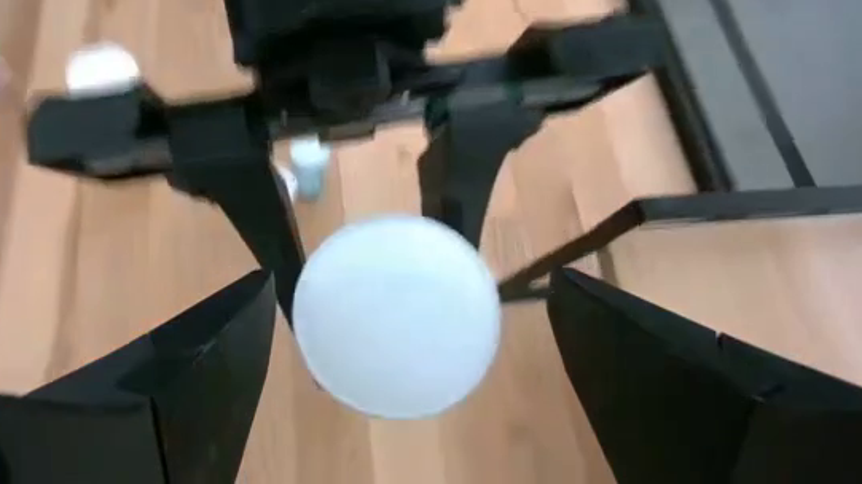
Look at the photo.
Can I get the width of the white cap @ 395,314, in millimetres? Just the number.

48

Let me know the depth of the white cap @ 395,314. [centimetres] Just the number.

12.0

